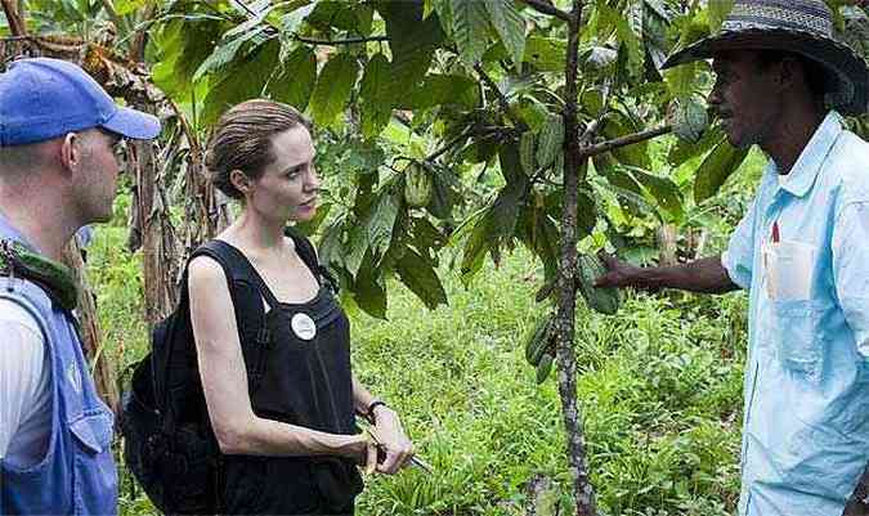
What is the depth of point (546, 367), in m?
2.490
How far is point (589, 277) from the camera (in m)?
2.359
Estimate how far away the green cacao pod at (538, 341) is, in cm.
245.3
